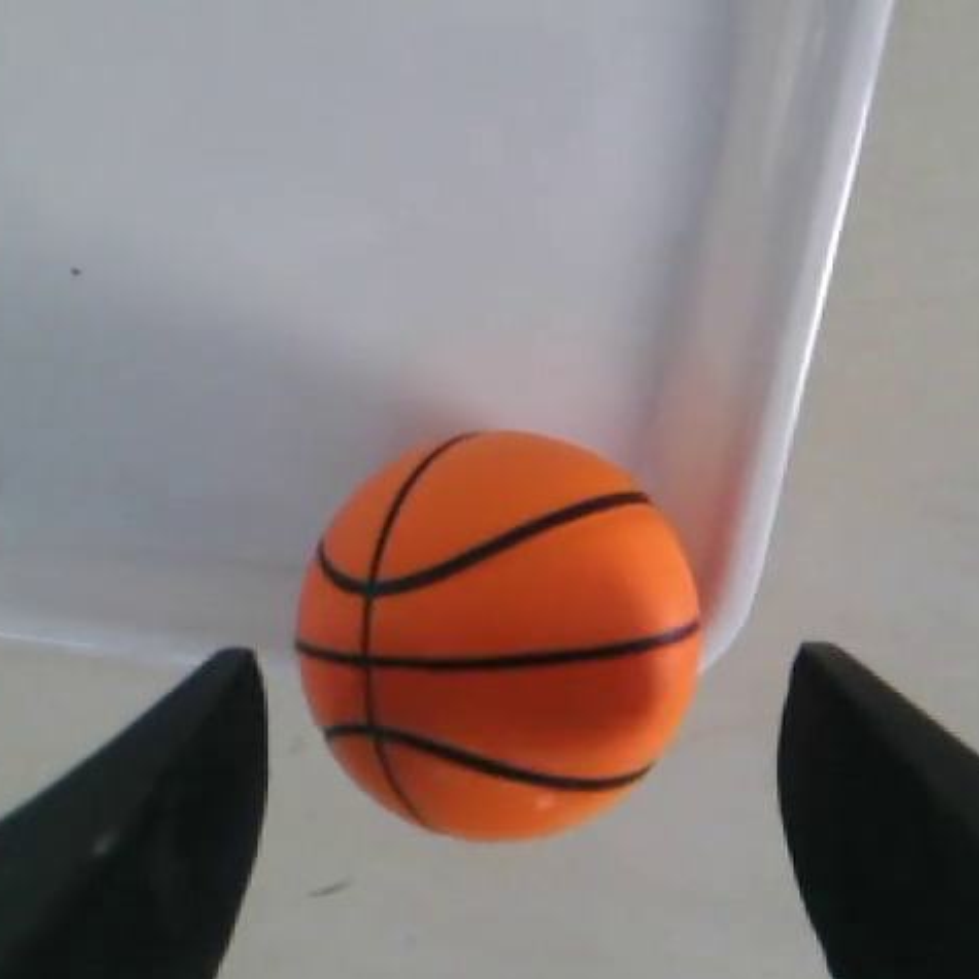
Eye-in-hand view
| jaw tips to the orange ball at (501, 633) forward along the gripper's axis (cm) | 1 |
